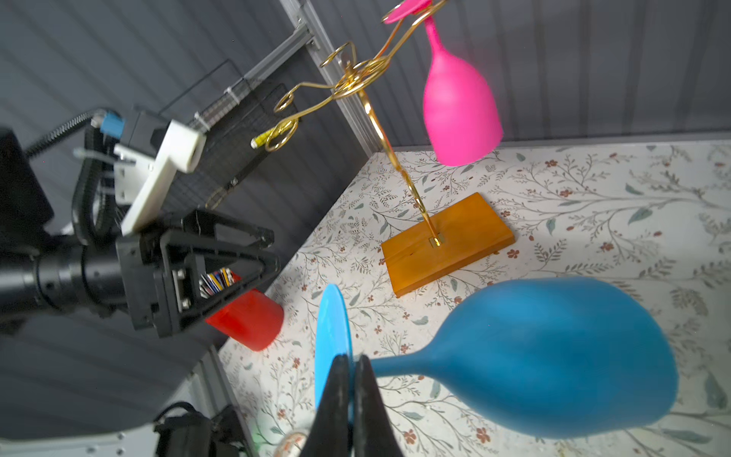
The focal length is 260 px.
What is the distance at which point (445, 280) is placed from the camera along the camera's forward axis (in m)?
0.44

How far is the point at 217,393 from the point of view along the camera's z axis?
0.55 meters

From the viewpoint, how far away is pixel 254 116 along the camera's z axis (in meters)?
0.62

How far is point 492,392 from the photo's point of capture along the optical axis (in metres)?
0.12

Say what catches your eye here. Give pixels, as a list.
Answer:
- blue wine glass (554, 356)

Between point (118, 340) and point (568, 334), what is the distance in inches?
29.90

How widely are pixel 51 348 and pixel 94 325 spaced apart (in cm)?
6.5

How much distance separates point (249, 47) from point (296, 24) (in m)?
0.14

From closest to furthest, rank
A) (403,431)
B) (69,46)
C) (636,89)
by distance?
(403,431)
(636,89)
(69,46)

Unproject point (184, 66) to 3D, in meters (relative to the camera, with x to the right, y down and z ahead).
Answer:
(-0.355, -0.308, 0.534)

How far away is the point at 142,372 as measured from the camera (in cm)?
58.1

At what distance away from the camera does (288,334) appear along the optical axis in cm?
55.1

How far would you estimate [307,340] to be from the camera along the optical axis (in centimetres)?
51.4

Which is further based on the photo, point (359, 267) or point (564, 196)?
point (359, 267)

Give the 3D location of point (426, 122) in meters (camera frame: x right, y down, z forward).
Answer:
(0.091, -0.119, 0.321)

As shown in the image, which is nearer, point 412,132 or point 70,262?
point 70,262

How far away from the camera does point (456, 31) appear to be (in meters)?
0.49

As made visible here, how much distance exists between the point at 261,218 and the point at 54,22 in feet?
1.55
